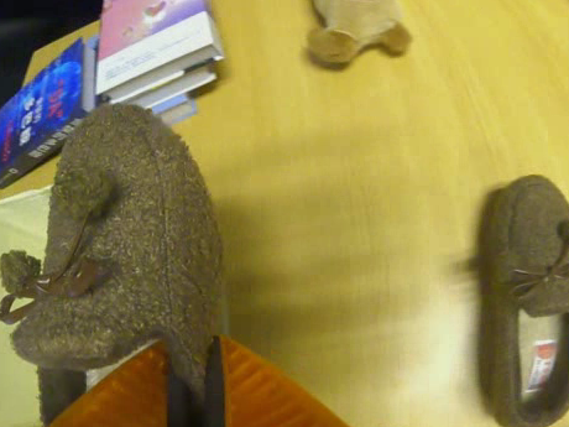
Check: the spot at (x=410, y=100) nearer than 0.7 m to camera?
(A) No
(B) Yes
(B)

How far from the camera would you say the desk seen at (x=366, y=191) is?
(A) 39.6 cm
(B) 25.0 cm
(A)

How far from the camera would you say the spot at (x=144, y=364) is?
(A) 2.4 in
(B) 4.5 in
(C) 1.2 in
(B)

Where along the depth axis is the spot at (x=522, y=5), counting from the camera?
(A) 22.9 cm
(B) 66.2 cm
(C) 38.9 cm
(C)

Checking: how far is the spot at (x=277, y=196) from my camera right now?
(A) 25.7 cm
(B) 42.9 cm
(B)

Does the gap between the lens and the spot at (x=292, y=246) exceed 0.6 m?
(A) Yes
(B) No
(B)

